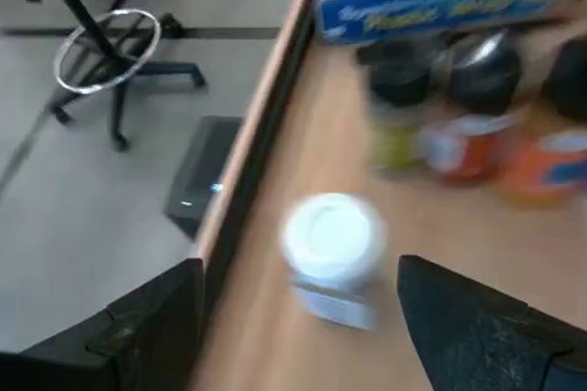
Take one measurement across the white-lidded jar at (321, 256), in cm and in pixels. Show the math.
Physical size: about 4.3 cm
Edges: (283, 251), (376, 264)
Apparent size = sqrt((376 - 283)^2 + (264 - 251)^2) = 94 px
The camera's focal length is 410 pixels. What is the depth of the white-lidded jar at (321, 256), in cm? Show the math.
Distance from the camera = focal length * physical size / apparent size = 410 * 4.3 / 94 = 18.8 cm
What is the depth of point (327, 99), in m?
0.424
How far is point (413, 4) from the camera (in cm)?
41.2
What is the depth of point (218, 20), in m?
1.802
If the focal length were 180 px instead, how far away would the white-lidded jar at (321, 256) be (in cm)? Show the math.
Distance from the camera = focal length * physical size / apparent size = 180 * 4.3 / 94 = 8.2 cm
